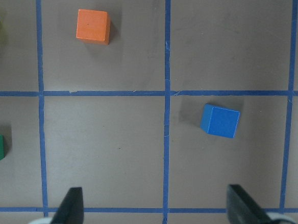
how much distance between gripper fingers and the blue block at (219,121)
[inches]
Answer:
11.4 inches
